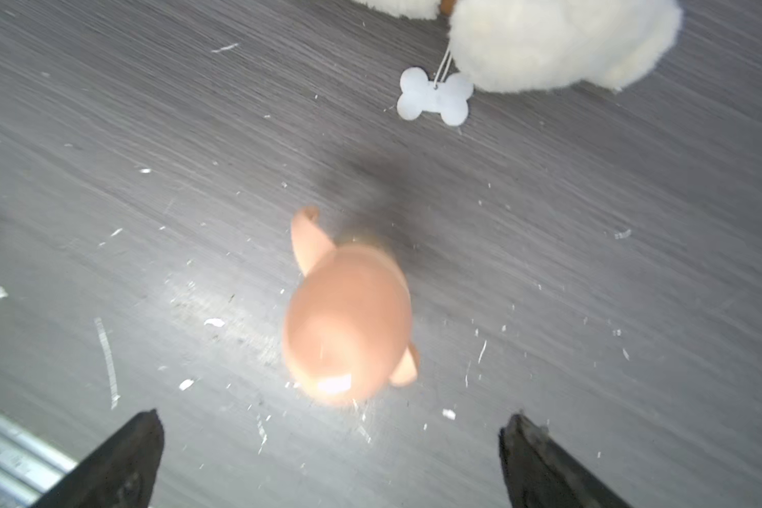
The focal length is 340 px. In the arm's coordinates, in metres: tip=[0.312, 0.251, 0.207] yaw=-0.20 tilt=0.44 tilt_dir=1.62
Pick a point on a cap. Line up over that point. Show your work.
Cap: pixel (347, 328)
Where the gripper would land: (356, 363)
Error right in the picture ≈ -0.004 m
Error up in the picture ≈ 0.013 m
Picture right, in the arm's axes = (cos(yaw), sin(yaw)) = (cos(-0.20), sin(-0.20)) = (0.980, -0.199)
Picture up, in the arm's axes = (-sin(yaw), cos(yaw)) = (0.199, 0.980)
Move = error right × picture right + error up × picture up = -0.004 × (0.980, -0.199) + 0.013 × (0.199, 0.980) = (-0.001, 0.014) m
Target = tip + move = (0.312, 0.251) + (-0.001, 0.014) = (0.311, 0.265) m
Length of the move = √((-0.001)² + 0.014²) = 0.014 m
Lined up already (within 0.02 m)? 0.014 < 0.02, so yes
